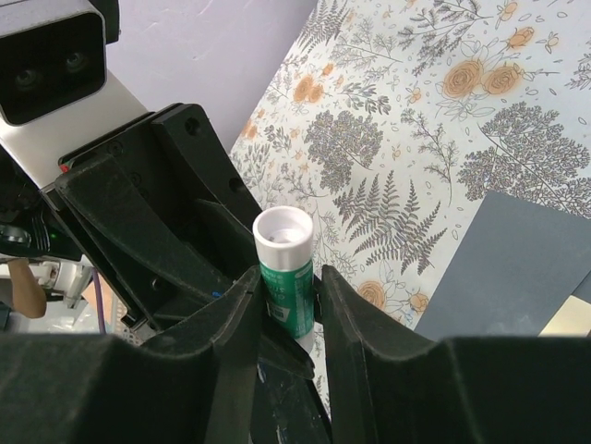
How far ahead of the fingertips is the envelope at (522, 258), measured along the gripper's pointing direction?
a. 7.5cm b. 10.9cm
-> a. 7.5cm
how much do we shift the wrist sideways to center the fingers on the glue stick at (282, 228)
-> 0.3cm left
Give me the side offset to the envelope at (522, 258), measured from the fingertips.
a. 17.2cm right b. 17.2cm left
-> a. 17.2cm right
Give me the range from the camera to the glue stick at (282, 228).
a. 21.4cm b. 12.2cm
-> b. 12.2cm
